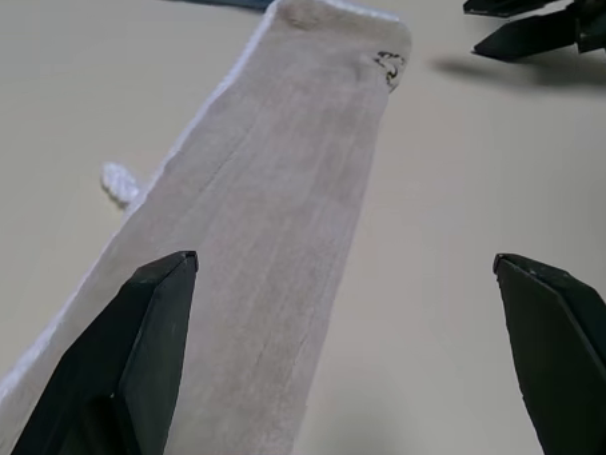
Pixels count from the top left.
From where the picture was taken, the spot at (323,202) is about 0.283m away.
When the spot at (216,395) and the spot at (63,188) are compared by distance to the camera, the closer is the spot at (216,395).
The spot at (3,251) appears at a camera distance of 0.251m.
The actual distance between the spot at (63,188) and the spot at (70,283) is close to 0.072m.
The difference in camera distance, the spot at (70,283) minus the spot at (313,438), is 0.040m.
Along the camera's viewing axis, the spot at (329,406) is 0.208m out.
